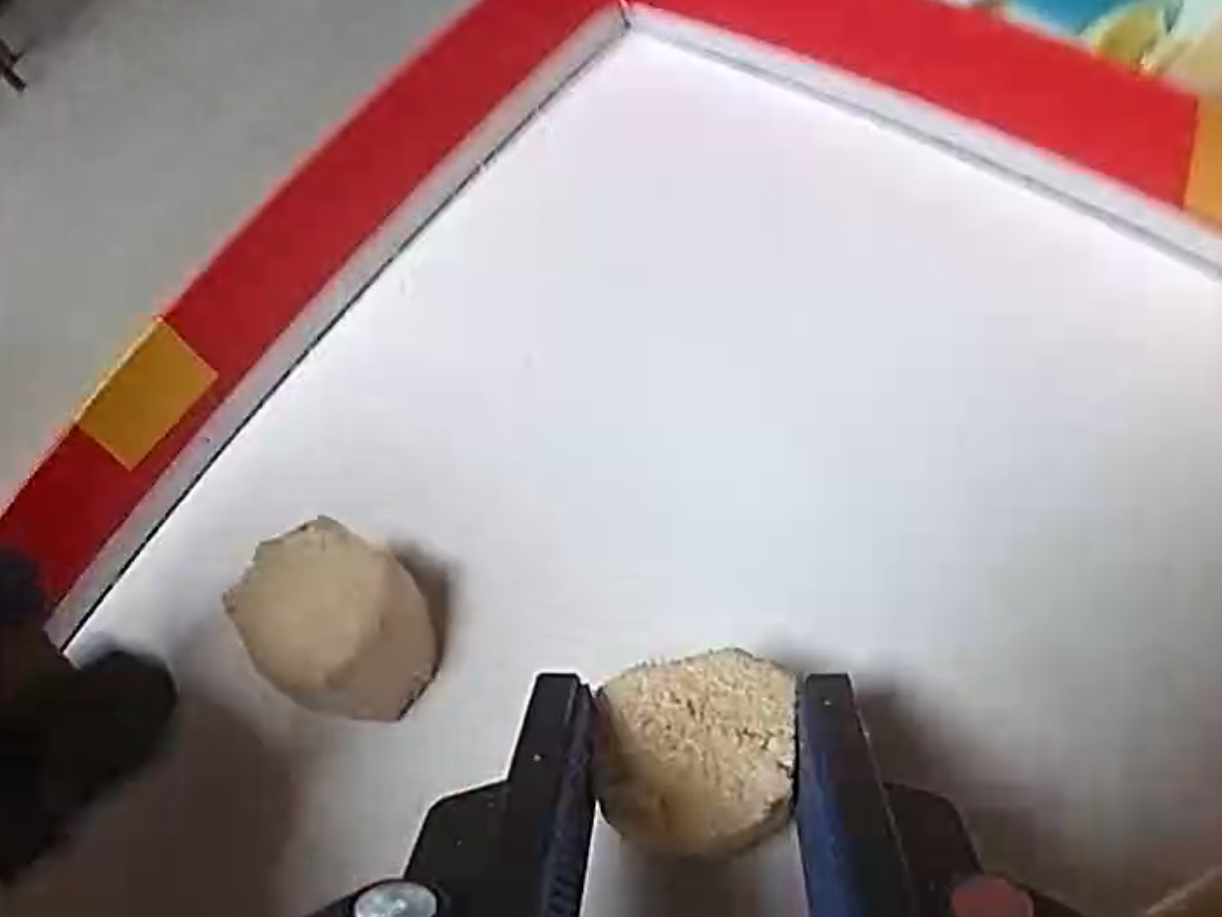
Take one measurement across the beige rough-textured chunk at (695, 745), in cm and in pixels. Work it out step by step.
True size ≈ 2.4 cm
Edge pixels: (695, 653), (695, 859)
Size in pixels = 859 - 653 = 206 px
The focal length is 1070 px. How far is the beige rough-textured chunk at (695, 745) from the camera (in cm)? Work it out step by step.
Distance from the camera = focal length × true size / size in pixels = 1070 × 2.4 / 206 = 12.5 cm
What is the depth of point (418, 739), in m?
0.145
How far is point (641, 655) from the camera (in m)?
0.142
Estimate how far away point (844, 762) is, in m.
0.101
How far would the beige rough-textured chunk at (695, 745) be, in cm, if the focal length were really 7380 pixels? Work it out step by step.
Distance from the camera = focal length × true size / size in pixels = 7380 × 2.4 / 206 = 86.0 cm
